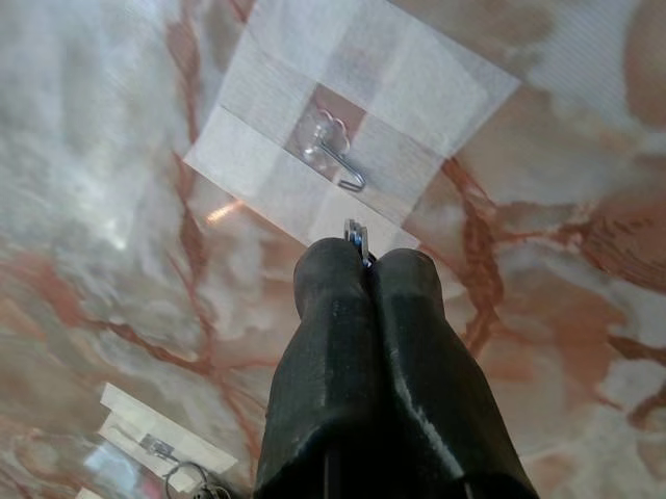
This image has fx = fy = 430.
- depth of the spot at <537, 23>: 131 mm
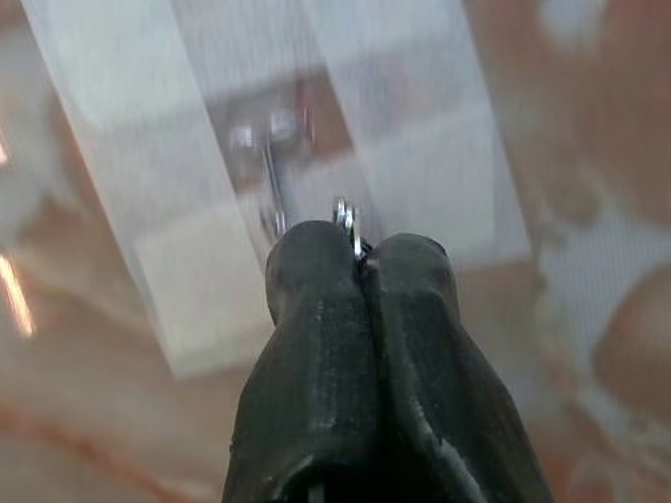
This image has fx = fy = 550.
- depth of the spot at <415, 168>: 136 mm
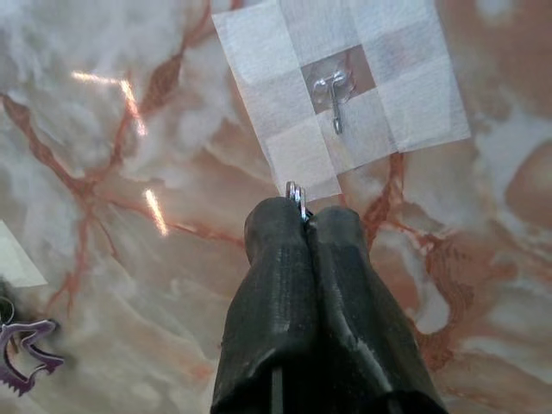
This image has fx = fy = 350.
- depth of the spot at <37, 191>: 237 mm
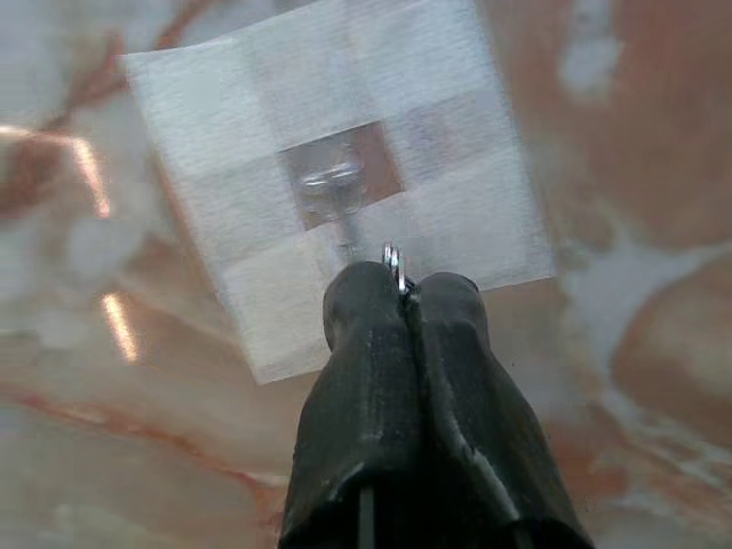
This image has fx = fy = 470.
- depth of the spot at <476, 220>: 140 mm
